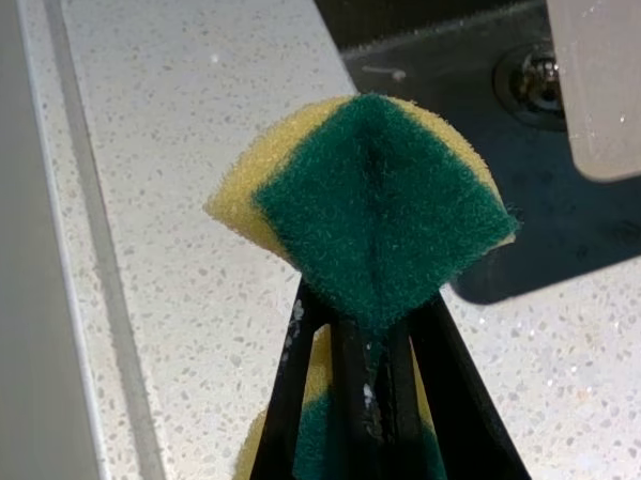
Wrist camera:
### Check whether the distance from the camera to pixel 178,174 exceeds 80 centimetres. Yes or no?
no

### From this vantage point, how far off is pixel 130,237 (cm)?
36.6 centimetres

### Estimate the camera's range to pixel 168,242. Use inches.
14.3 inches

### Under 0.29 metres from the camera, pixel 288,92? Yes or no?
no

